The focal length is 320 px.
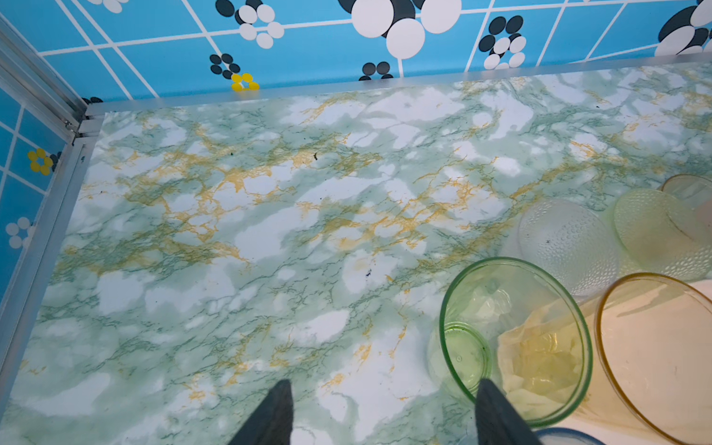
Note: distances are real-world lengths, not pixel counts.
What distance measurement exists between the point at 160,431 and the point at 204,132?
1.008 ft

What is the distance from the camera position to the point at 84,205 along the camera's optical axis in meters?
0.377

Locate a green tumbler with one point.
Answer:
[515,338]

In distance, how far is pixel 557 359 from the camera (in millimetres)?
190

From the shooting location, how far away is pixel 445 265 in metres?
0.336

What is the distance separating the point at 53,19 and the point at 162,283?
309 millimetres

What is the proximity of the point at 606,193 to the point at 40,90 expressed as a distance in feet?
2.299

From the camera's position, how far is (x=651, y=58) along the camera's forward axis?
47.6 centimetres

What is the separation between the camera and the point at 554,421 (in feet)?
0.505

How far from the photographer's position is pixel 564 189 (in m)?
0.374

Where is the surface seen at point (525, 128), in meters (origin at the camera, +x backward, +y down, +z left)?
(-0.414, -0.119, -0.230)

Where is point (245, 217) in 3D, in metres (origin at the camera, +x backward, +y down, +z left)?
(-0.366, -0.006, 0.122)

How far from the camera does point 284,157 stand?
40.1 centimetres

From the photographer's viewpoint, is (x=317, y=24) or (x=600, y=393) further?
(x=317, y=24)

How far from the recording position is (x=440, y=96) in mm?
441

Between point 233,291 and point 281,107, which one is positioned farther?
point 281,107

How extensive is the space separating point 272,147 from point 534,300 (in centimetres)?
33.1

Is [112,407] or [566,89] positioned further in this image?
[566,89]
